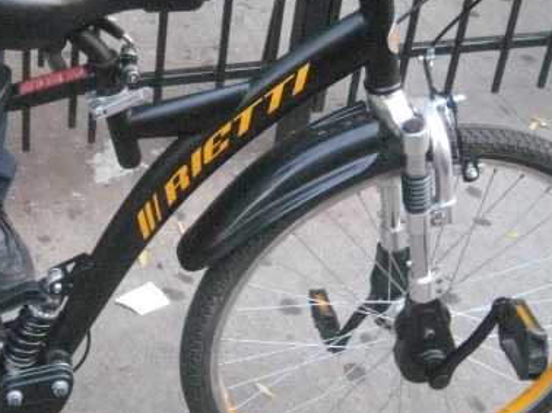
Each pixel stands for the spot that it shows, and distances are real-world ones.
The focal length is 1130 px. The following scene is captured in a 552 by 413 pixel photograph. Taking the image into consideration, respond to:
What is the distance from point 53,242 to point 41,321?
103 centimetres

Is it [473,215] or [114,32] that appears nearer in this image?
[114,32]

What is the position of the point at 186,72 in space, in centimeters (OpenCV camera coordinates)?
(-28, -42, 351)

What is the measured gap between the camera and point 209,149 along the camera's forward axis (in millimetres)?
2104

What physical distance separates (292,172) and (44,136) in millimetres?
1672

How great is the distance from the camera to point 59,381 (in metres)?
2.29

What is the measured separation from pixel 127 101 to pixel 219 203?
310 mm

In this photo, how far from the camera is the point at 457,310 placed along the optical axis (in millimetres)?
3192

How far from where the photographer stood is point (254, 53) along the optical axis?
4.23m

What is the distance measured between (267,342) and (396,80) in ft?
3.24

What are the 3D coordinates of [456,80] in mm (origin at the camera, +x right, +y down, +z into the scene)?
(670, -468, 4234)

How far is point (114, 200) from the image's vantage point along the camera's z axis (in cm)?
341

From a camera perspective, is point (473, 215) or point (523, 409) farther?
point (473, 215)

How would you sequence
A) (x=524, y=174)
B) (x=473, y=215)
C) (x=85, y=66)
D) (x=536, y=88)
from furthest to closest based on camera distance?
(x=536, y=88)
(x=473, y=215)
(x=524, y=174)
(x=85, y=66)

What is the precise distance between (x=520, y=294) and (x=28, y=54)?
158cm

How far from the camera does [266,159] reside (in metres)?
2.19

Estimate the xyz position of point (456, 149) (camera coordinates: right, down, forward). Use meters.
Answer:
(0.35, -0.11, 2.20)

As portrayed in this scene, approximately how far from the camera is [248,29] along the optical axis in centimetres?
436

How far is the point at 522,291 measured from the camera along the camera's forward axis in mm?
3311

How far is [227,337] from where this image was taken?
2976 mm

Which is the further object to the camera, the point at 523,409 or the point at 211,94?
the point at 523,409

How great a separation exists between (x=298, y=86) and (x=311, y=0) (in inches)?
54.0

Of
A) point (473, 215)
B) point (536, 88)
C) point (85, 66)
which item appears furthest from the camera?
point (536, 88)
